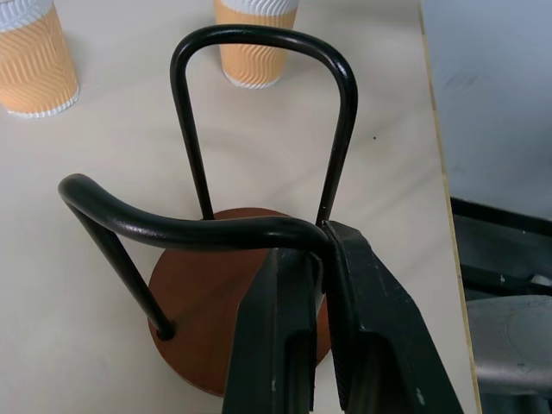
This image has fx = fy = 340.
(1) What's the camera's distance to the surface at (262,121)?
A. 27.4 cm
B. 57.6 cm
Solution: A
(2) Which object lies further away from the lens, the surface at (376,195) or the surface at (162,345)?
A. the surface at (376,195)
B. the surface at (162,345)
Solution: A
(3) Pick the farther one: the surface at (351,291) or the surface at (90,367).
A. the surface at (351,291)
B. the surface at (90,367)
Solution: B
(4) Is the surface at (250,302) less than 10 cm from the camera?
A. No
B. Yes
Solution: B
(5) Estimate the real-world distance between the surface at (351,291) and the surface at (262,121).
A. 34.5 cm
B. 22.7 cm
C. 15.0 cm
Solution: B
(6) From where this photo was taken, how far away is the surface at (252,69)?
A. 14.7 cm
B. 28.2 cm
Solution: B
